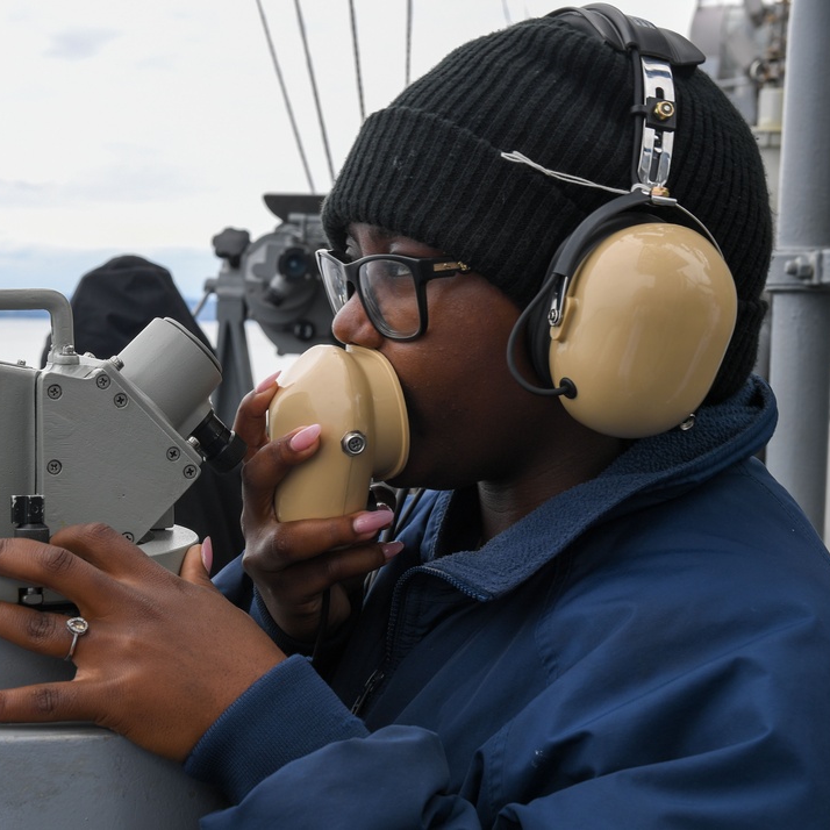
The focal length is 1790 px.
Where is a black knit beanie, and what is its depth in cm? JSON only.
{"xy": [560, 133], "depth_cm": 95.7}
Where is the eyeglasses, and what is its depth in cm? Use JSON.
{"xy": [387, 288], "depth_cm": 98.9}
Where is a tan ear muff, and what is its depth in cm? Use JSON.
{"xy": [643, 329], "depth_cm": 88.9}
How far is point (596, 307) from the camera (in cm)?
90.4
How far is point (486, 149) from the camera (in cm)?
96.9
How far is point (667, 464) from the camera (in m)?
0.951
